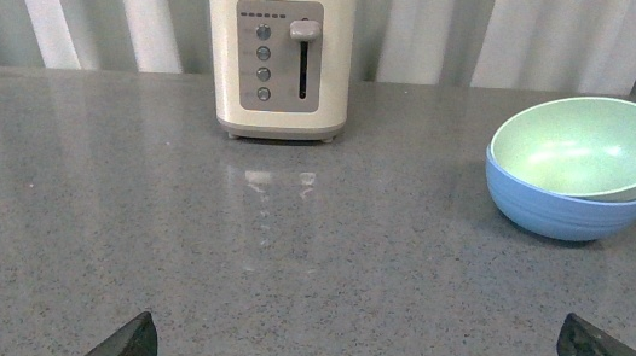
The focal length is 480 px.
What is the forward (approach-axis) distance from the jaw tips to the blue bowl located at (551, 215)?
approx. 9.3 inches
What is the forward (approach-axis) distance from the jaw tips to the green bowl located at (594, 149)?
approx. 12.8 inches
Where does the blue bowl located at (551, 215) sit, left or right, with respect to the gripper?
right
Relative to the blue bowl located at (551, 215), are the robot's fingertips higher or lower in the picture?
lower
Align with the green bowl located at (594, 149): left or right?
right
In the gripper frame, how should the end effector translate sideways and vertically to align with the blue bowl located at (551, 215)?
right 6.8 inches, down 3.9 inches
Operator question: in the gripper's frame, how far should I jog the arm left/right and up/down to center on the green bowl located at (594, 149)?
right 9.6 inches, down 3.2 inches
